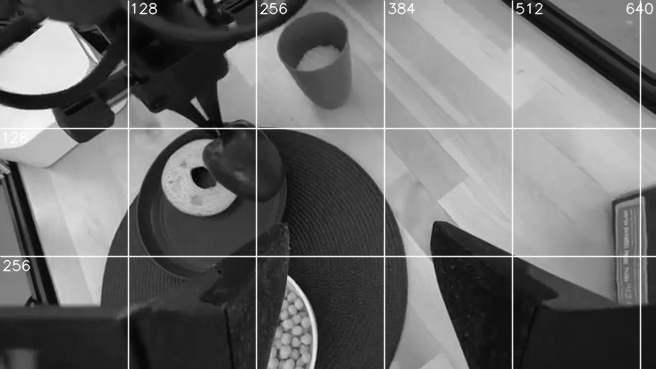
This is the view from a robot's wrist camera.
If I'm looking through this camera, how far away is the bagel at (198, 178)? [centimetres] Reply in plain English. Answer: The bagel at (198, 178) is at a depth of 43.2 centimetres.
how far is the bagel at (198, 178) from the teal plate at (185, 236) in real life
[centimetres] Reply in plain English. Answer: The distance of the teal plate at (185, 236) from the bagel at (198, 178) is about 7.5 centimetres.
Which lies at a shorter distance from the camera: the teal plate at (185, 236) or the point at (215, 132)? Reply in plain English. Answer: When the teal plate at (185, 236) and the point at (215, 132) are compared by distance to the camera, the closer is the point at (215, 132).
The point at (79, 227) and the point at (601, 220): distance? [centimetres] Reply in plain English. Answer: Measured point to point, the point at (79, 227) and the point at (601, 220) are 65.1 centimetres apart.
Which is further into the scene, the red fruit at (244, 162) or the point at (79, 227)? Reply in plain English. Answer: Of the red fruit at (244, 162) and the point at (79, 227), the more distant from the viewpoint is the point at (79, 227).
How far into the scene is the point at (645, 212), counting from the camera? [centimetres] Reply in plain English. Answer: The camera is separated from the point at (645, 212) by 28.9 centimetres.
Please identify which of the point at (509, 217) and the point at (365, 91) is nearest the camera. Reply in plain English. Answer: In the depth comparison of the point at (509, 217) and the point at (365, 91), the closer one is the point at (509, 217).
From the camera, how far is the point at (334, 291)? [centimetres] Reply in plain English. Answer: In camera coordinates, the point at (334, 291) has a depth of 37.0 centimetres.
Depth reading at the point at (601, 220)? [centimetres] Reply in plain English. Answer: Along the camera's viewing axis, the point at (601, 220) is 33.8 centimetres out.
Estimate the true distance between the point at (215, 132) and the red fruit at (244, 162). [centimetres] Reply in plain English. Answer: From the point at (215, 132) to the red fruit at (244, 162) it is 4.1 centimetres.
